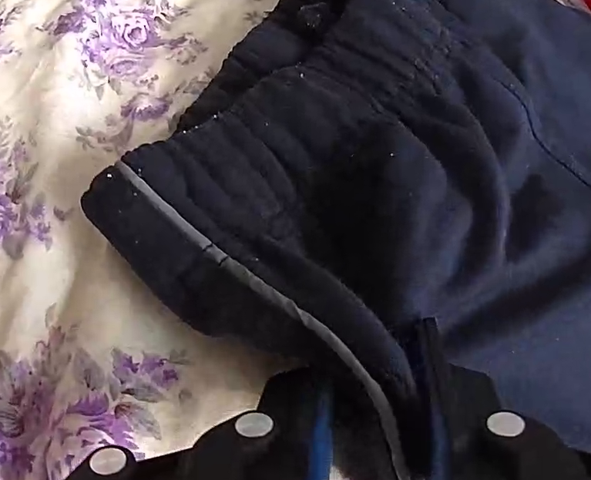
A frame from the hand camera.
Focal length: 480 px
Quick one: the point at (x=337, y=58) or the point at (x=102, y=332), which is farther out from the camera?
point at (x=337, y=58)
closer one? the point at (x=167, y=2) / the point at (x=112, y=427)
point at (x=112, y=427)
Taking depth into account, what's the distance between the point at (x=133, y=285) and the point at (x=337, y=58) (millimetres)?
100
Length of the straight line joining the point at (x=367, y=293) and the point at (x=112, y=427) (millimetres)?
71
